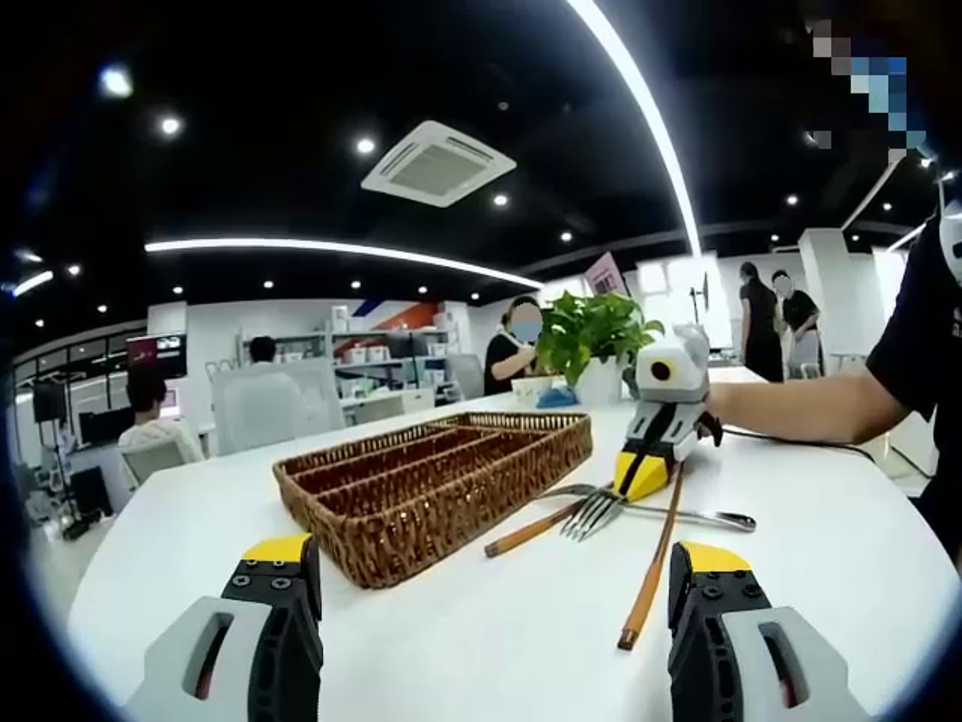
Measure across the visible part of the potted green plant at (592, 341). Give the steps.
Physical size ≈ 24.6 cm
Opposite edges: (546, 310), (624, 363)
Size in the image = sqrt((624 - 546)^2 + (363 - 310)^2) = 94 px
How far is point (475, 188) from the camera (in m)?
2.281
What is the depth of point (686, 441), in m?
0.263
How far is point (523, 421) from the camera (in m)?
0.491
